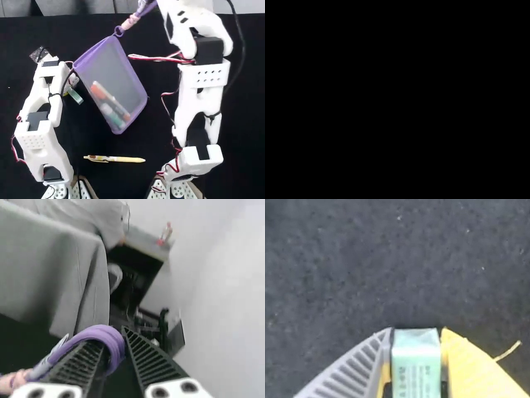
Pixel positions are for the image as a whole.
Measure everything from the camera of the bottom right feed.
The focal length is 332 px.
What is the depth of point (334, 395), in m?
0.094
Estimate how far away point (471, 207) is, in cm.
14.3
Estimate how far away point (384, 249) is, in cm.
14.2
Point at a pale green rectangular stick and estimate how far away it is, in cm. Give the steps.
Position in the image: (415, 396)
Endpoints: (392, 393), (440, 391)
Size in the image = √((440 - 392)² + (393 - 391)²) = 48 px
True size ≈ 1.8 cm
Depth = focal length × true size / size in the image = 332 × 1.8 / 48 = 12.5 cm
